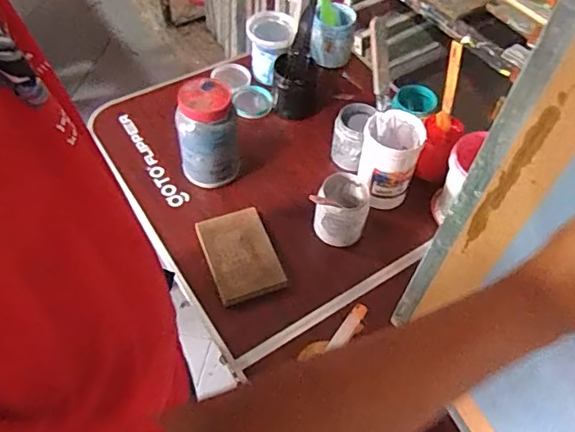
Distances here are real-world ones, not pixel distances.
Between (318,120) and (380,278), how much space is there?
347 millimetres

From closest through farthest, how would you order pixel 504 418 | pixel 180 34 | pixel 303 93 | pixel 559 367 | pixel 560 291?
pixel 560 291 < pixel 559 367 < pixel 504 418 < pixel 303 93 < pixel 180 34

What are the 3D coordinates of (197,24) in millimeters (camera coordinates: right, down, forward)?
(-360, -770, 2098)

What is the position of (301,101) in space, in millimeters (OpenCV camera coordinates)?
(26, -220, 998)

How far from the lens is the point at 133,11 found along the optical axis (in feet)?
7.408

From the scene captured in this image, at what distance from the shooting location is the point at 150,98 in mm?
1009

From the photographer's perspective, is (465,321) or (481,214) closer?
(465,321)

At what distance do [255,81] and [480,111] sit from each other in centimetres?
74.6

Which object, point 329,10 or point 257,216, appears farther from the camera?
point 329,10

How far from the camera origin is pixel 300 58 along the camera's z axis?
989 mm

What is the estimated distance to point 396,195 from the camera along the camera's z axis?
88.9 centimetres

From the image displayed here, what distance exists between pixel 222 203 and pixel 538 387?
574 mm

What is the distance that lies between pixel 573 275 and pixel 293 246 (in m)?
0.569

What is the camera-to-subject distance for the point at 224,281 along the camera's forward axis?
79.5 cm

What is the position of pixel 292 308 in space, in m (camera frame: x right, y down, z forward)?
(0.008, 0.140, 0.793)

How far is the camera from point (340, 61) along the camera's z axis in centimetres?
111.0

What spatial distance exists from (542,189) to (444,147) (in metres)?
0.488

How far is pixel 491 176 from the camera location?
46.5 centimetres

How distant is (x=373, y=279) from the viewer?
2.738 feet

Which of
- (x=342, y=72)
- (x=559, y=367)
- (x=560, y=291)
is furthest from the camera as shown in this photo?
(x=342, y=72)

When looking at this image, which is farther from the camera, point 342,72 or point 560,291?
point 342,72

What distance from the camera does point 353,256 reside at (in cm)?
85.6

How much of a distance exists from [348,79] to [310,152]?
0.256 metres
